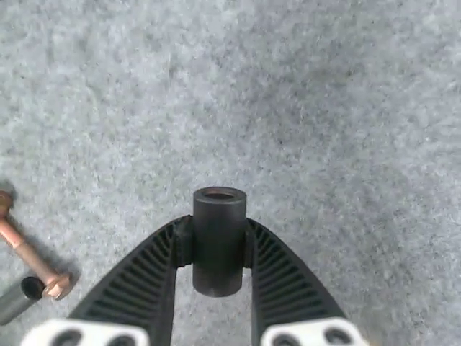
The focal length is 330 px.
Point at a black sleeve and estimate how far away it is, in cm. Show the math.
Position in the image: (218, 256)
Edges: (194, 241), (245, 241)
Size in the image = 245 - 194 = 51 px
True size ≈ 1.9 cm
Depth = focal length * true size / size in the image = 330 * 1.9 / 51 = 12.3 cm
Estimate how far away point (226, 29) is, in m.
0.20
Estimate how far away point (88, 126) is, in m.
0.22
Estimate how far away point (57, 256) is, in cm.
22.7
